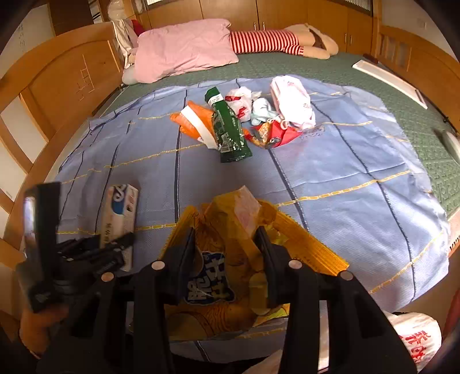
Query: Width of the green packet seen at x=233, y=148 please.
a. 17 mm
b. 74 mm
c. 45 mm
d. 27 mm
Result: c
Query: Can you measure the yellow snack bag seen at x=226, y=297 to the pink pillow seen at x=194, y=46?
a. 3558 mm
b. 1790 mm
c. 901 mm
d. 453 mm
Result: c
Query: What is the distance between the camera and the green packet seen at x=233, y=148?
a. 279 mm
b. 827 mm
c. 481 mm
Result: a
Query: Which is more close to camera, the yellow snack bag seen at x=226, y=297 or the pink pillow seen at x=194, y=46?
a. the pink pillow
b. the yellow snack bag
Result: b
